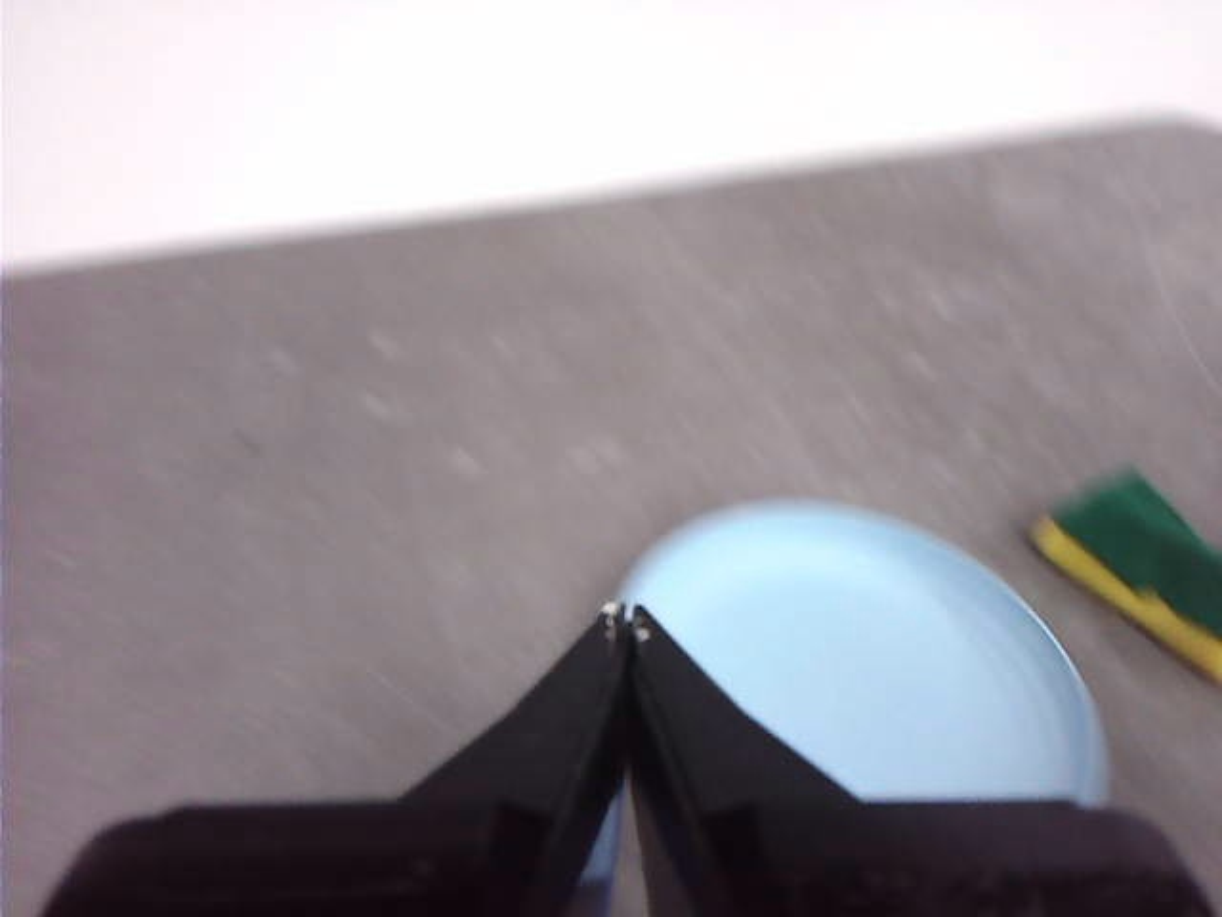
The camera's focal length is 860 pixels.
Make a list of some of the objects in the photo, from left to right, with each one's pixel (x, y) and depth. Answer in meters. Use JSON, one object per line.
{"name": "light blue plate", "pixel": [875, 648], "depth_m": 0.406}
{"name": "green and yellow sponge", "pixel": [1119, 539], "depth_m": 0.425}

